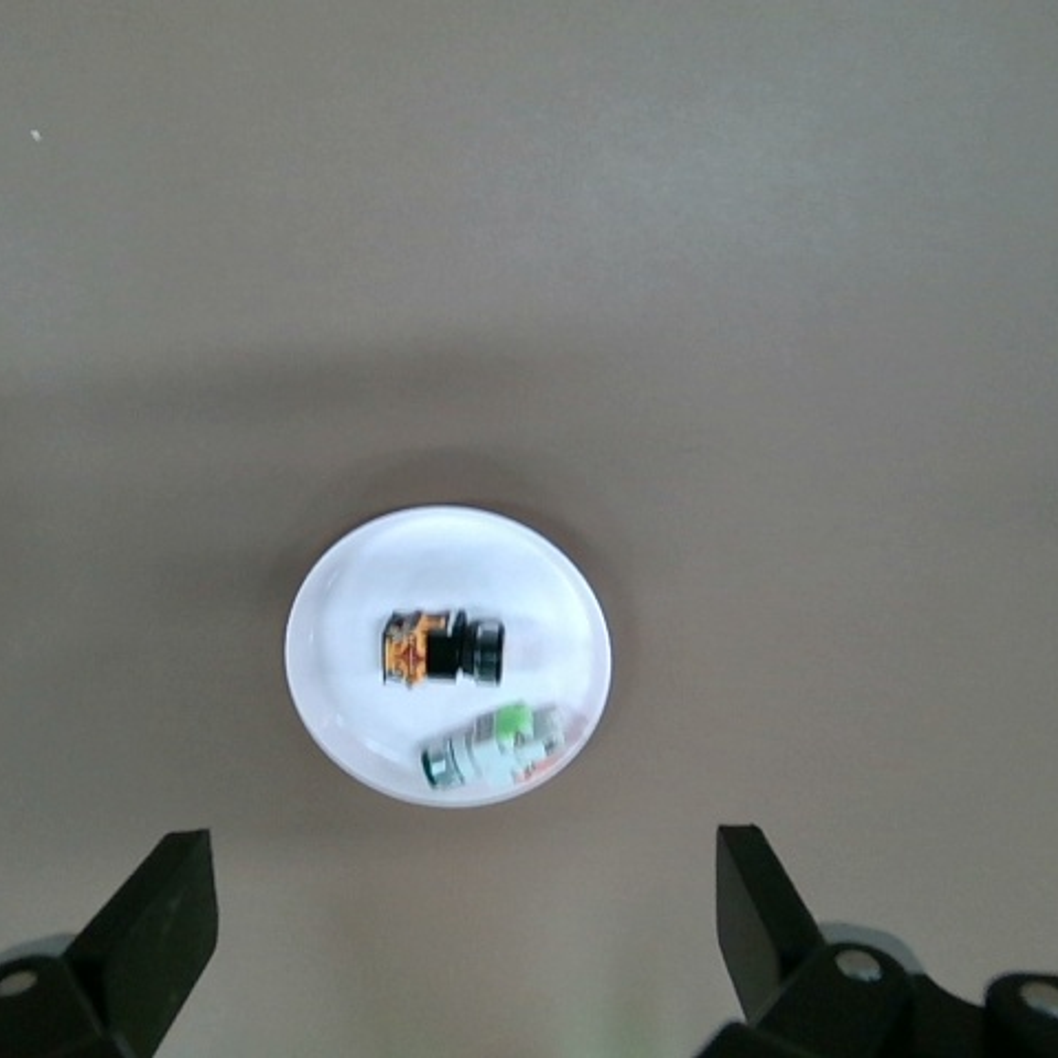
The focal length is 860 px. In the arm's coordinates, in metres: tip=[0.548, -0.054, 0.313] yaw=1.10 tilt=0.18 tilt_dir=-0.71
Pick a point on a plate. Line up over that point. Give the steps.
Plate: at (342, 710)
Where the gripper would land: (518, 478)
Offset right in the picture: about -0.106 m
Offset up in the picture: about -0.138 m
Picture right, in the arm's axes = (cos(yaw), sin(yaw)) = (cos(1.10), sin(1.10)) = (0.454, 0.891)
Picture up, in the arm's axes = (-sin(yaw), cos(yaw)) = (-0.891, 0.454)
Move = offset right * picture right + offset up * picture up = -0.106 * (0.454, 0.891) + (-0.138) * (-0.891, 0.454) = (0.075, -0.157) m
New position = tip + move = (0.548, -0.054) + (0.075, -0.157) = (0.623, -0.211) m
Length of the move = sqrt(0.075^2 + (-0.157)^2) = 0.174 m
Lined up before the move (within 0.02 m)? 0.174 >= 0.02, so no
